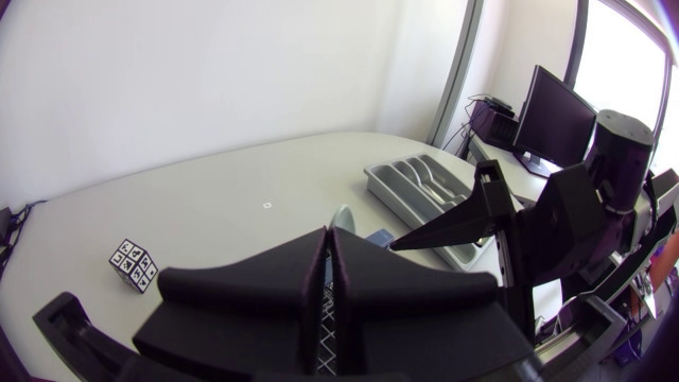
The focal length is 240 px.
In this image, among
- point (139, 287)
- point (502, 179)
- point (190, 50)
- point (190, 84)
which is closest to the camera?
point (502, 179)

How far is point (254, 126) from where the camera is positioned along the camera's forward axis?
0.716m

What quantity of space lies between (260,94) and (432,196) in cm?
57.6

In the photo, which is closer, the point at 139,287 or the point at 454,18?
the point at 139,287

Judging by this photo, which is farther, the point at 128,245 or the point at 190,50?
the point at 190,50

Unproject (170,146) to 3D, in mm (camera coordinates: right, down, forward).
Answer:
(-454, -75, 576)

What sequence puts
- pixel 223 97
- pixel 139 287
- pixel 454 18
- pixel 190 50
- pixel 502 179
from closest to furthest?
pixel 502 179 < pixel 139 287 < pixel 190 50 < pixel 223 97 < pixel 454 18

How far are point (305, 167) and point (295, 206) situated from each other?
16.5cm

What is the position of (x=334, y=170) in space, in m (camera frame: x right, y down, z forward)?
(0.015, -0.008, 0.693)

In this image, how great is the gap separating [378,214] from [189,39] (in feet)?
2.108

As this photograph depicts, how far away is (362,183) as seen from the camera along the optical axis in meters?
0.664

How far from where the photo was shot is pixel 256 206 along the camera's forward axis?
52.3 cm

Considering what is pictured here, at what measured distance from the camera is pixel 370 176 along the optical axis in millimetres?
601

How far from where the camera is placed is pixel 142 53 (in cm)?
39.5

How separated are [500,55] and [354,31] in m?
1.716

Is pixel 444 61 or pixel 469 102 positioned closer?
pixel 444 61

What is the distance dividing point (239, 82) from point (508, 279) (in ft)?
2.292

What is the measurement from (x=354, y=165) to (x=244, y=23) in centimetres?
52.2

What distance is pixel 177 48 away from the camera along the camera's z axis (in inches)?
17.68

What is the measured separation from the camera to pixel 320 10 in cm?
61.1

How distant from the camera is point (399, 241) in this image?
0.164 meters

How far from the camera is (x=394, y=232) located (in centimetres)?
52.0

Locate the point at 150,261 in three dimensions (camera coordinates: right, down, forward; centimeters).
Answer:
(-30.7, 15.2, 30.8)
